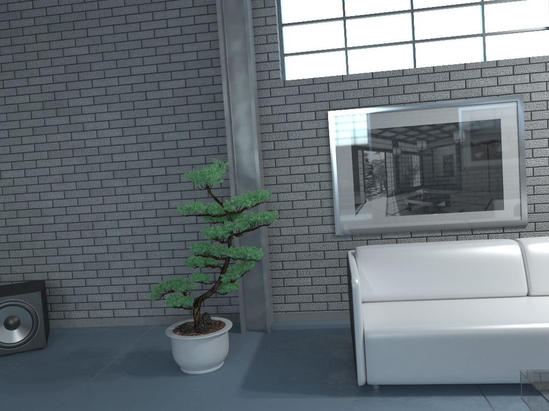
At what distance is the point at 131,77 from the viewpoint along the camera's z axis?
13.2ft

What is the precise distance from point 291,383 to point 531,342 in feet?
4.35

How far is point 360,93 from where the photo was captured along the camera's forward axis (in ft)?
12.5

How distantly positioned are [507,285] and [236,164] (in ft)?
6.87

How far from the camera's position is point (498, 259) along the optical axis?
3034 mm

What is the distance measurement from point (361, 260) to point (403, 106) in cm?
137

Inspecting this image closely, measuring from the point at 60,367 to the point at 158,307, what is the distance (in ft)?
3.26

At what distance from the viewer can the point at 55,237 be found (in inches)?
166

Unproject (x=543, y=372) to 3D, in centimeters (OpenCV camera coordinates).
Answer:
(117, 73, 207)

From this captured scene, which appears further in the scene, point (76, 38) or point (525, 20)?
point (76, 38)

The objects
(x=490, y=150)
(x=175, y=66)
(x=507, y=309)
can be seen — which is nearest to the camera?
(x=507, y=309)

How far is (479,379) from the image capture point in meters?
2.49

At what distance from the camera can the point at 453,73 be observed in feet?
12.2

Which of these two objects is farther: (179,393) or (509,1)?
(509,1)

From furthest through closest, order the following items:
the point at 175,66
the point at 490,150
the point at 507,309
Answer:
1. the point at 175,66
2. the point at 490,150
3. the point at 507,309

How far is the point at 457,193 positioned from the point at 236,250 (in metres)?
1.93

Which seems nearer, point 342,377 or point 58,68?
point 342,377

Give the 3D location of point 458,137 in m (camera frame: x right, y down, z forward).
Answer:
(1.44, -0.54, 3.73)

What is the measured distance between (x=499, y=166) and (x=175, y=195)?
8.63ft

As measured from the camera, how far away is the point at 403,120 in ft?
12.4

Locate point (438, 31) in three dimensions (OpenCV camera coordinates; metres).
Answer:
(1.34, -1.43, 3.89)

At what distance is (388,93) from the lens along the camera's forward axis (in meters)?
3.78

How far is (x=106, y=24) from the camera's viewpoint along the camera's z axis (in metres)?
4.03
